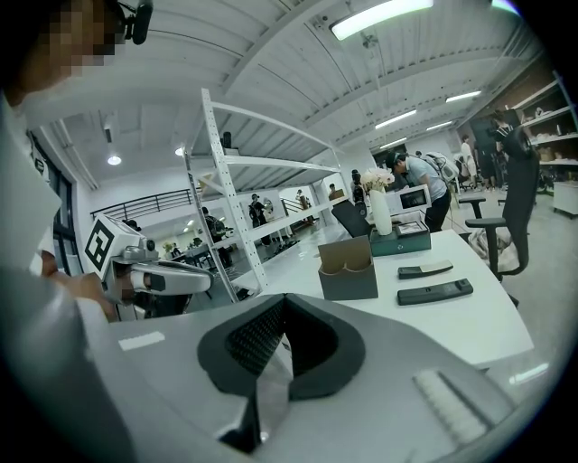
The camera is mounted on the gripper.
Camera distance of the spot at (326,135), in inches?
roughly 139.3 in
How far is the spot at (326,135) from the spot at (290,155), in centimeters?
roughly 258.0 cm
